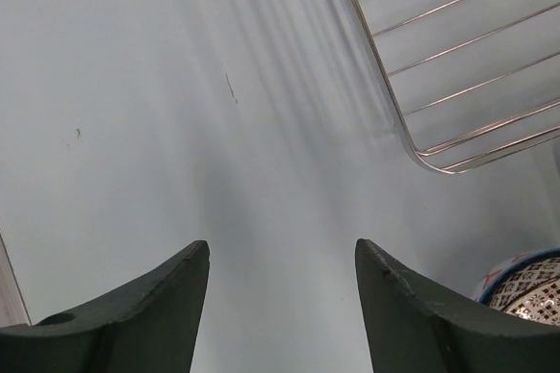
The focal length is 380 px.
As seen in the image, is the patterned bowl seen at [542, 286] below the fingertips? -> Yes.
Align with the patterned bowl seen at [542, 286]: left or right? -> The patterned bowl seen at [542, 286]? right.
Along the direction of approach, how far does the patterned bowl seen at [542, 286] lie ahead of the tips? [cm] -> 2.0 cm forward.
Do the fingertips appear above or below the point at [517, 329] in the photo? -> The fingertips appear above the point at [517, 329] in the photo.
